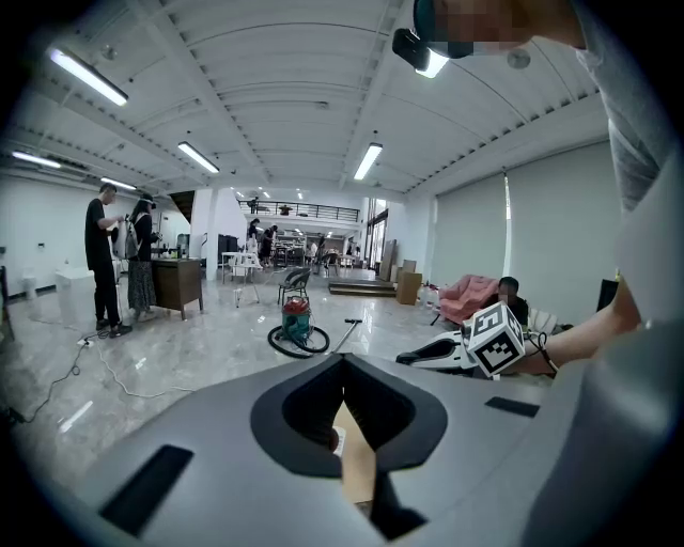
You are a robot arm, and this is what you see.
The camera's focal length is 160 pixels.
the spot at (207, 229) range from camera:
3.56 m
sensor-to-spot at (352, 280) distance:
4.49 m
distance from camera to the spot at (238, 334):
1.54 m
the spot at (289, 199) depth from viewpoint:
4.92 m
